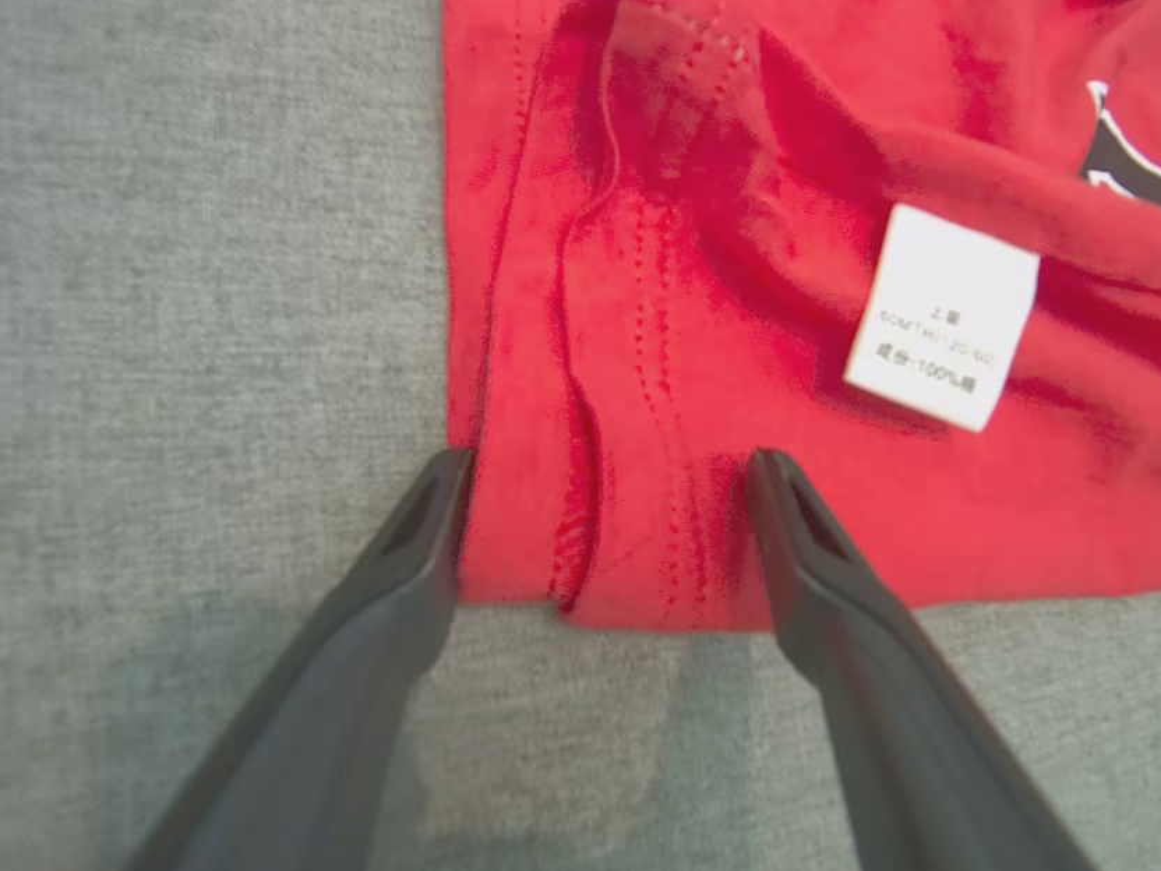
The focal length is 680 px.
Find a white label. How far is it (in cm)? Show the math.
Position in the image: (955, 285)
Endpoints: (871, 294), (1016, 344)
Apparent span = √((1016 − 871)² + (344 − 294)²) = 153 px
Real span ≈ 2.5 cm
Depth = focal length × real span / apparent span = 680 × 2.5 / 153 = 11.1 cm
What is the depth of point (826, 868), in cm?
10.6
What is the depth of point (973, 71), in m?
0.14
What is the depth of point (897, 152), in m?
0.11
